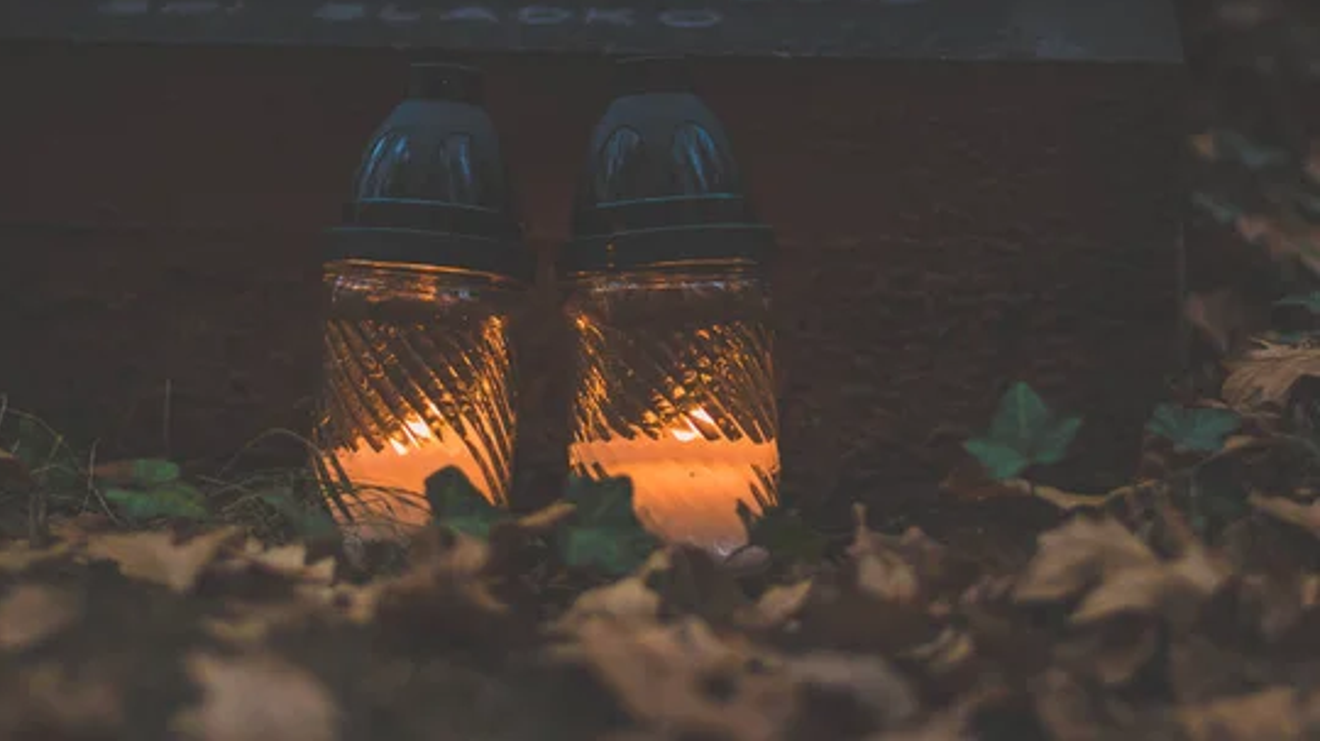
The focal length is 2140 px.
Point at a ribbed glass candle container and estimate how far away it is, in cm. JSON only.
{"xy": [673, 319], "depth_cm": 97.2}
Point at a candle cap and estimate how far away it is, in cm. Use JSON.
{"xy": [433, 184], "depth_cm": 94.6}
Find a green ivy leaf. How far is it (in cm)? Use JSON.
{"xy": [1023, 434], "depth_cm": 89.0}
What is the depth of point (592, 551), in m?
0.809
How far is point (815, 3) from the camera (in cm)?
109.4
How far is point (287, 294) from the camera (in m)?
1.099
